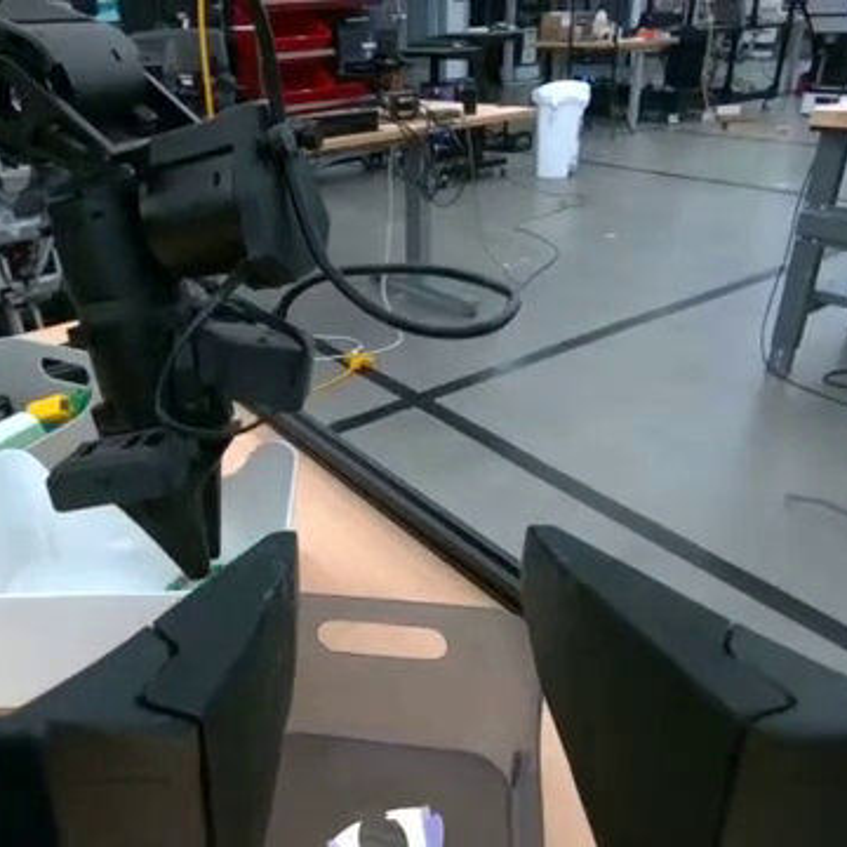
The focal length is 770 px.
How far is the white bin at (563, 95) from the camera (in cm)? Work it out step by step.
Real size ≈ 61.2 cm
Edges: (561, 81), (561, 177)
Size in the image = 177 - 81 = 96 px
Depth = focal length · real size / size in the image = 770 · 61.2 / 96 = 490.9 cm
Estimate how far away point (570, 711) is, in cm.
8.9
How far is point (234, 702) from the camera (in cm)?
6.7
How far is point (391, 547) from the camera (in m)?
0.49
